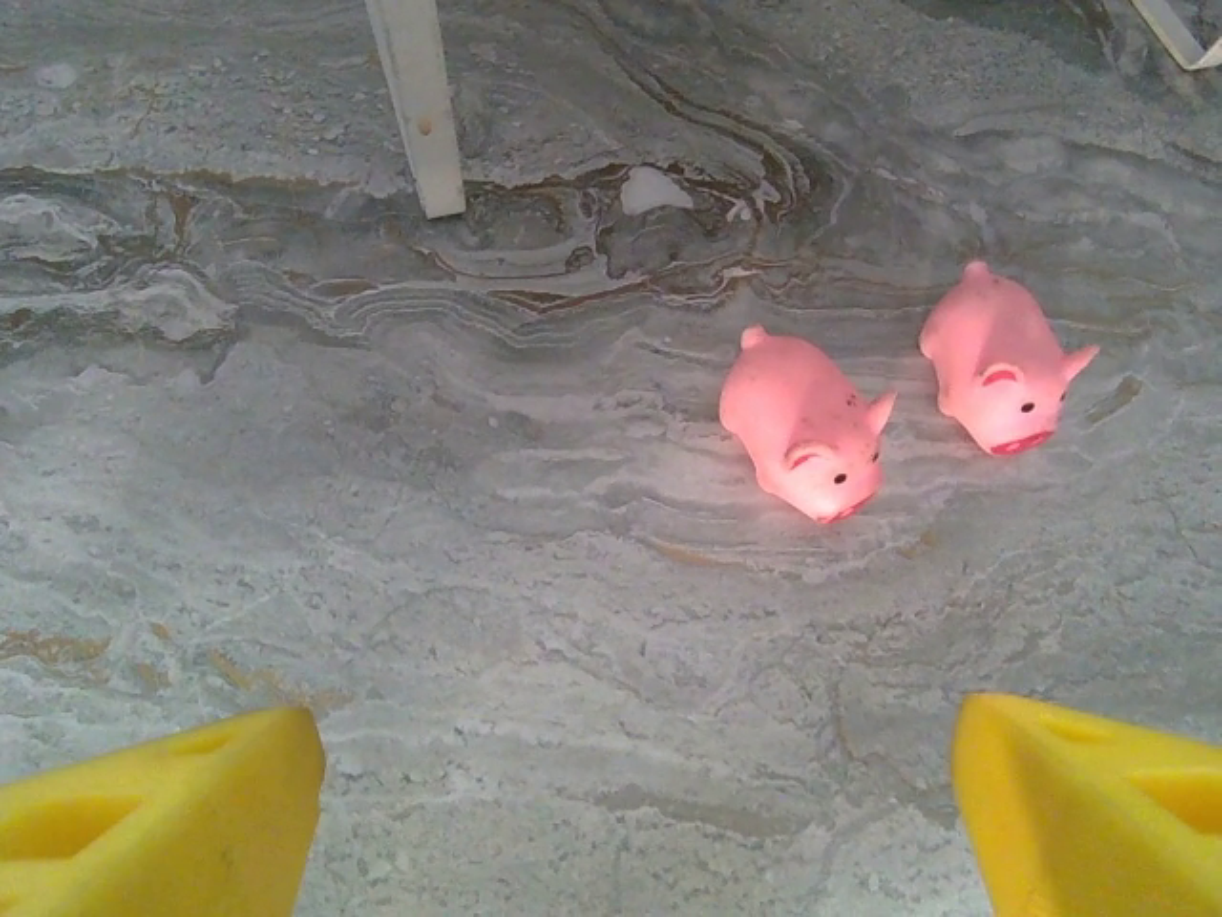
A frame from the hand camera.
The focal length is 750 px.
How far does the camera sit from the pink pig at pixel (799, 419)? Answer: 17.4 cm
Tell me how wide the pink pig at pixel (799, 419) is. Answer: 4.2 cm
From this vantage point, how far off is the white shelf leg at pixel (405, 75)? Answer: 16.8 cm
